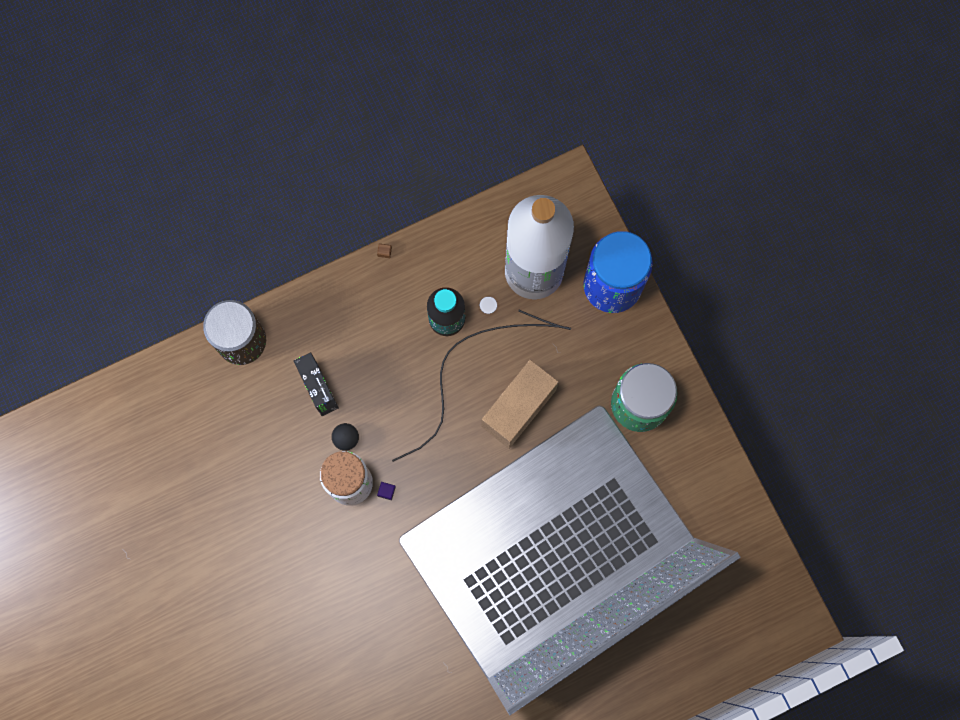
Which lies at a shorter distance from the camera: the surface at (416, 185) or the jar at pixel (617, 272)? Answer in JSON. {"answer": "jar at pixel (617, 272)"}
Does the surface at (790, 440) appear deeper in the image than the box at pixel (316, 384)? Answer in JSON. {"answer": true}
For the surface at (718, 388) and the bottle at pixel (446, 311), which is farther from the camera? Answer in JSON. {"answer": "surface at (718, 388)"}
